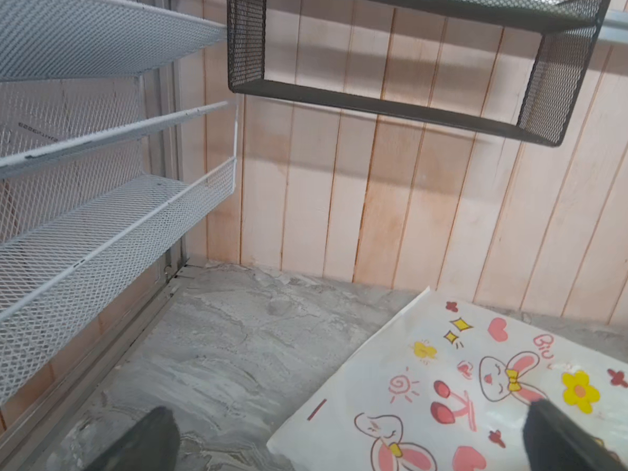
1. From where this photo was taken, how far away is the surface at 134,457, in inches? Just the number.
3.3
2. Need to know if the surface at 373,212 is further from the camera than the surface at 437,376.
yes
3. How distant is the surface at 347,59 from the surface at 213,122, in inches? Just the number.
7.3
